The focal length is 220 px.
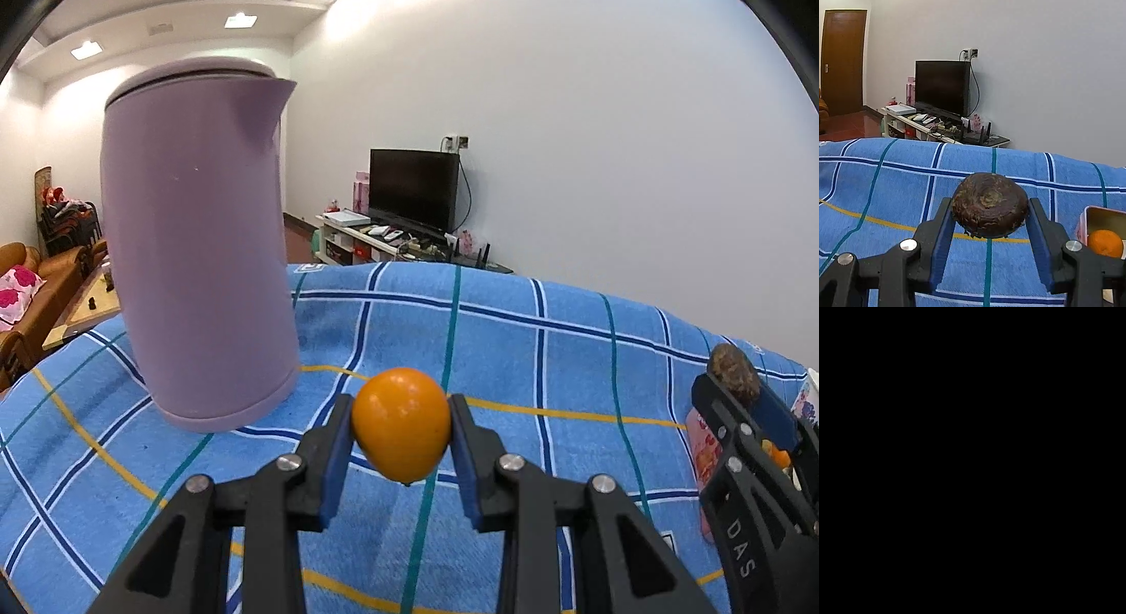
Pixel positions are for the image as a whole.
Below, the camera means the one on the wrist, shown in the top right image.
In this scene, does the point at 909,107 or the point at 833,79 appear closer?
the point at 909,107

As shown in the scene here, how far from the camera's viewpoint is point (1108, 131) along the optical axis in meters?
1.066

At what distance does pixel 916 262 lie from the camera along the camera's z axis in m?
0.072

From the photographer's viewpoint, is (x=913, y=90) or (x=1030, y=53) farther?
(x=913, y=90)

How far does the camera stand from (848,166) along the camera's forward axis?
287mm

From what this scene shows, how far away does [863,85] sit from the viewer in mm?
3889

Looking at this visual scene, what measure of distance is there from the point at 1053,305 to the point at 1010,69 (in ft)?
4.993

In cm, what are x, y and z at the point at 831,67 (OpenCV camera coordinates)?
(-271.0, -159.6, 328.1)

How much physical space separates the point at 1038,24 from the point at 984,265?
4.796ft

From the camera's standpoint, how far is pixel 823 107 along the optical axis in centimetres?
257.5

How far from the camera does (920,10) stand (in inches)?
83.10

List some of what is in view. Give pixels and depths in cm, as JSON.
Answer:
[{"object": "dark brown round fruit", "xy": [989, 204], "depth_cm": 10.6}]

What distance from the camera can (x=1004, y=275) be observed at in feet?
0.611

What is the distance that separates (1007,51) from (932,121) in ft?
2.791

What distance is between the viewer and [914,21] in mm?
2234

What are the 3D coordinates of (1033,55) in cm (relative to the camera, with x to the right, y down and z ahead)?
(39.8, -65.2, 130.7)

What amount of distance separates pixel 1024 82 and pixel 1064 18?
0.523 m

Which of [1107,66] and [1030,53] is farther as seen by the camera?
[1030,53]
